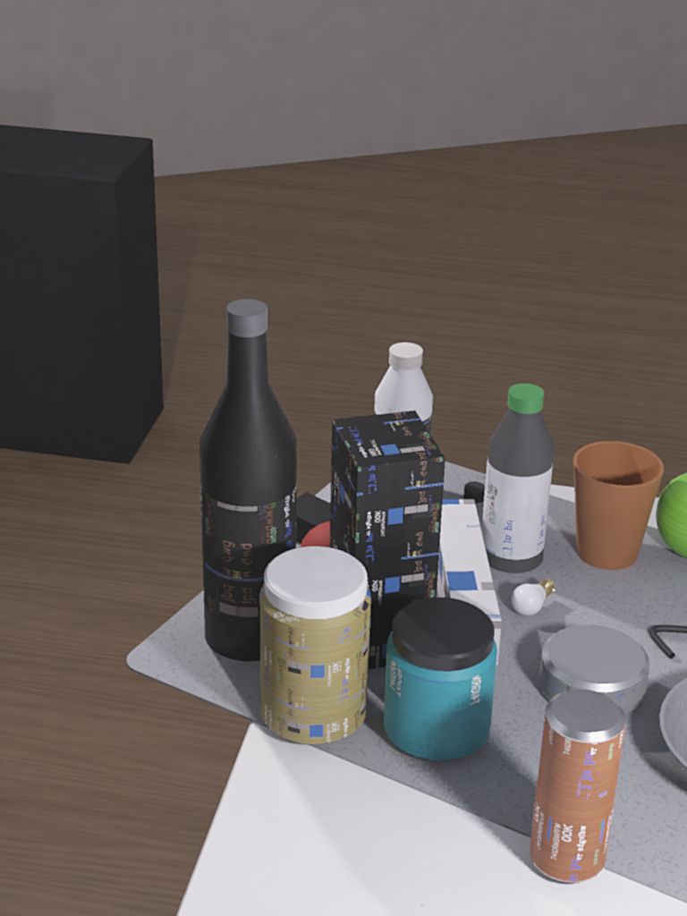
As far as I can tell, the cup near (614, 507) is 1.4 m from the camera.
The extra depth of point (598, 143) over the cap near (474, 491) is 2.7 m.
The jar near (314, 645) lies at roughly 1.2 m from the camera.
Point (574, 299) is more remote from the camera than the box near (387, 512) by 2.2 m.
